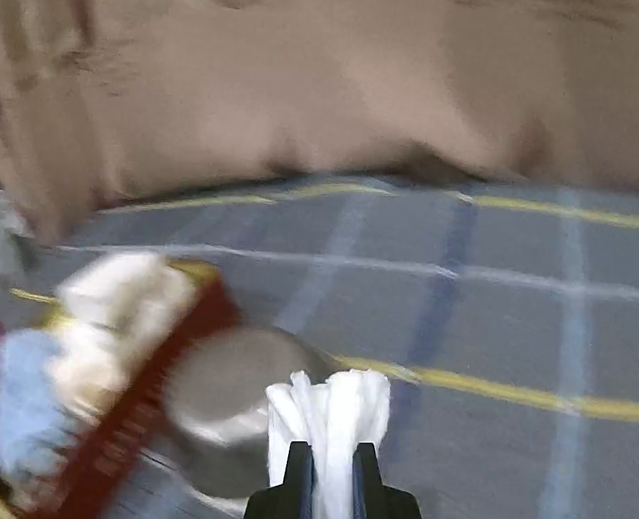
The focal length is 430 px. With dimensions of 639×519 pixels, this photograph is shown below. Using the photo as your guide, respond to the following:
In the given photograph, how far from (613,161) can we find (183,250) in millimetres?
470

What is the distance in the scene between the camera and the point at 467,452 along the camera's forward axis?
0.198m

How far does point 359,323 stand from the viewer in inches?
11.96

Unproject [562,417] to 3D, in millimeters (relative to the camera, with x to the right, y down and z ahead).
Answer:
(138, 83, 199)

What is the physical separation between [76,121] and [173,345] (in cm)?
57.7

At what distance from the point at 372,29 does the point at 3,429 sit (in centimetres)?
46.8

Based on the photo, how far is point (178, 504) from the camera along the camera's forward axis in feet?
0.674

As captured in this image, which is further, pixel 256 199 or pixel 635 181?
pixel 256 199

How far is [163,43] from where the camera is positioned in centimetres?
44.8

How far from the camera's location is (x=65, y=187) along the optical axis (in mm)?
676

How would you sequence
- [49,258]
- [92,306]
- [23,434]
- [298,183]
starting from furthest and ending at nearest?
[49,258], [298,183], [92,306], [23,434]

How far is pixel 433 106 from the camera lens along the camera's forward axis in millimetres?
401

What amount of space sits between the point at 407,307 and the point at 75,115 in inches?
25.68

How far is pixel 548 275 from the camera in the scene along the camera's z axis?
0.299 metres

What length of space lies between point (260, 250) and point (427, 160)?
197mm

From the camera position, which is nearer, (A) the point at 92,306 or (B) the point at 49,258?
(A) the point at 92,306

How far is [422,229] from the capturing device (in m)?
0.382

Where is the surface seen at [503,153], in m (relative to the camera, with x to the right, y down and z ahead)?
(0.181, -0.114, 0.392)

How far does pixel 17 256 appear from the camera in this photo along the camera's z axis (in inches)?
34.15

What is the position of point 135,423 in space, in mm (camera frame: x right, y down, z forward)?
(-118, 98, 235)

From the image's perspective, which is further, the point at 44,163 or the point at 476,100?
the point at 44,163

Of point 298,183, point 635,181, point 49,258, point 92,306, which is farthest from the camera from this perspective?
point 49,258

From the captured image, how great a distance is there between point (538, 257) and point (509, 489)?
20.5 cm
